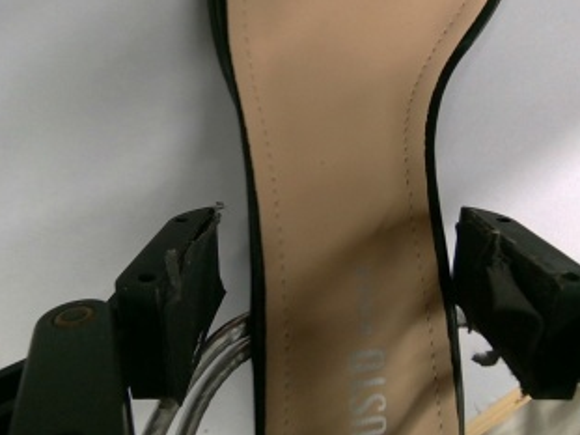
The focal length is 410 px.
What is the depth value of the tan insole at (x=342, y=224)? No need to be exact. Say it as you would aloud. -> ninety-nine millimetres
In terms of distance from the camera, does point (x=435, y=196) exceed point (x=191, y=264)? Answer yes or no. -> yes
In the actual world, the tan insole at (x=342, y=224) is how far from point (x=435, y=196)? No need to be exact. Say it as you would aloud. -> twenty-seven millimetres
